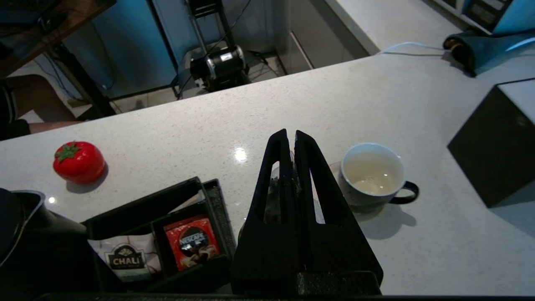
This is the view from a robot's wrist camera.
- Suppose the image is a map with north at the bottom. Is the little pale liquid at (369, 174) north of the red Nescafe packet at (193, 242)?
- no
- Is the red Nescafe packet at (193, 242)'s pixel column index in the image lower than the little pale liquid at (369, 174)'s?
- yes
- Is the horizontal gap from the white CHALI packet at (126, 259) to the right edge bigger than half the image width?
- yes
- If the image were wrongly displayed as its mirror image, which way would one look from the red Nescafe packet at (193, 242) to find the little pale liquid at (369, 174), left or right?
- left
